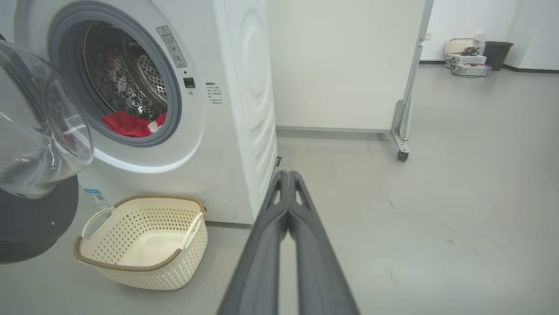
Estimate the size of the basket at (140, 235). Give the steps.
Actual size ≈ 24.6 cm
Edge pixels: (137, 287), (143, 196)
Size in pixels = √((143 − 137)² + (287 − 196)²) = 91 px
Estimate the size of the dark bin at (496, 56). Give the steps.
Actual size ≈ 27.4 cm
Edge pixels: (495, 70), (499, 41)
Size in pixels = √((499 − 495)² + (70 − 41)²) = 29 px
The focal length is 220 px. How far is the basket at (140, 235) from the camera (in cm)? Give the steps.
Distance = focal length × actual size / size in pixels = 220 × 24.6 / 91 = 59.5 cm
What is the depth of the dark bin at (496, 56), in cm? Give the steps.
Distance = focal length × actual size / size in pixels = 220 × 27.4 / 29 = 207.9 cm
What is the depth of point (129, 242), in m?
0.63
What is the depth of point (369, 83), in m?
0.93
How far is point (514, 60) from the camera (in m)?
2.00
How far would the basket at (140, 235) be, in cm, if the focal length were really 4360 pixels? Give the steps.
Distance = focal length × actual size / size in pixels = 4360 × 24.6 / 91 = 1178.6 cm
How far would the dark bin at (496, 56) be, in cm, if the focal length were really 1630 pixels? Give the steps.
Distance = focal length × actual size / size in pixels = 1630 × 27.4 / 29 = 1540.1 cm
